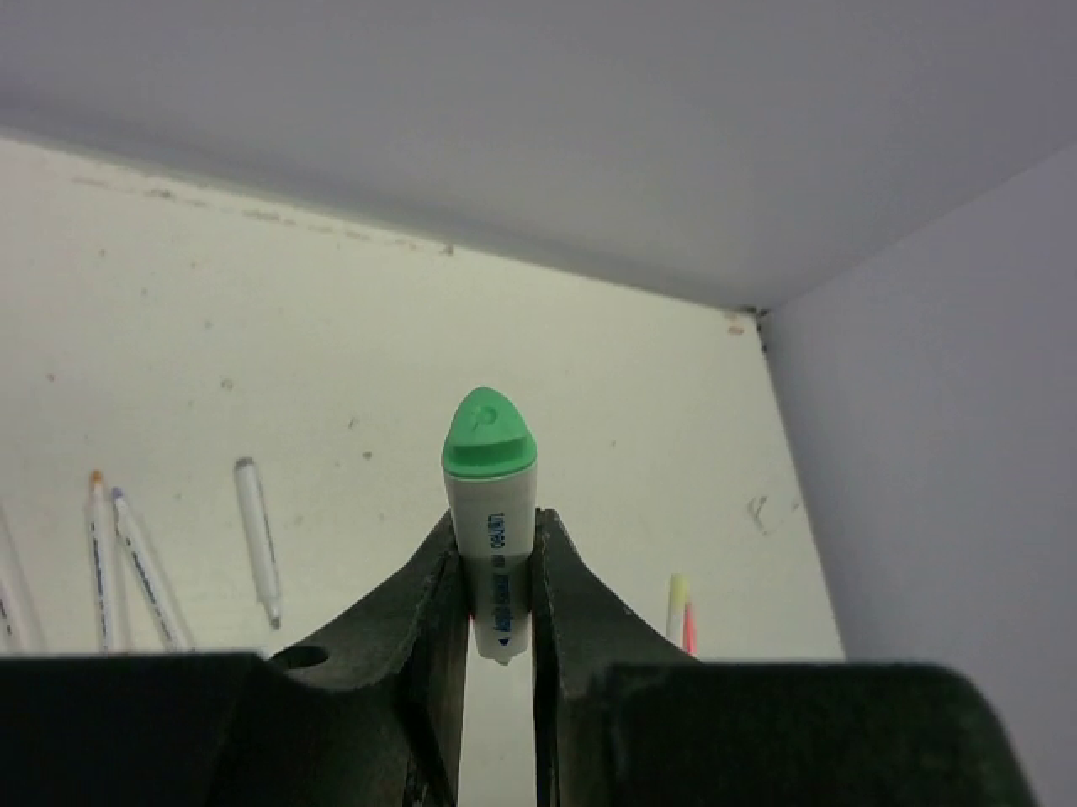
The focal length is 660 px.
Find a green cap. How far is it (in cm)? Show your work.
Location: (488, 444)
Opposite edges: (489, 389), (489, 478)
Size in the image = 478 - 389 = 89 px
Actual size ≈ 1.4 cm
Depth = focal length * actual size / size in the image = 660 * 1.4 / 89 = 10.4 cm
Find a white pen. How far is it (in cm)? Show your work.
Location: (253, 505)
Opposite edges: (243, 457), (276, 627)
Size in the image = sqrt((276 - 243)^2 + (627 - 457)^2) = 173 px
Actual size ≈ 11.1 cm
Depth = focal length * actual size / size in the image = 660 * 11.1 / 173 = 42.3 cm
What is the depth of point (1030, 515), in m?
0.649
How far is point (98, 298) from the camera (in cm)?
42.1
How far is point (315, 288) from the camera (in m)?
0.514
